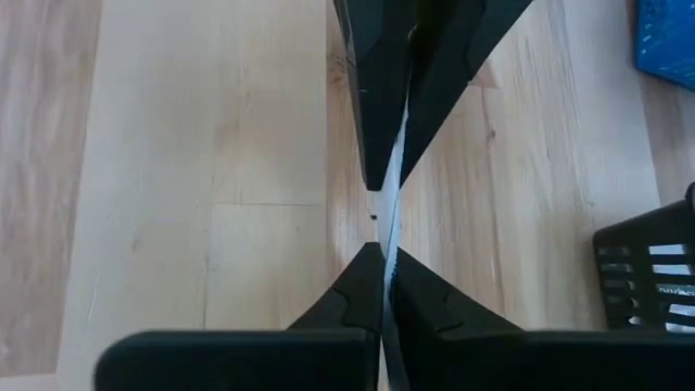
### Pixel 420,248 to pixel 664,131, how far (millimeters)? A rough figure will do. Format: JSON
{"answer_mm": 157}

### What is the depth value of pixel 668,90 (millimeters)? A rough figure will do. Format: JSON
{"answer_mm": 195}

### How far are pixel 424,29 and pixel 446,259 from each other (millimeters)? A rough figure will do. Format: JSON
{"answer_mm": 94}

### Which one is less deep in the scene, pixel 420,248 or pixel 427,300? Format: JSON
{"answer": "pixel 427,300"}

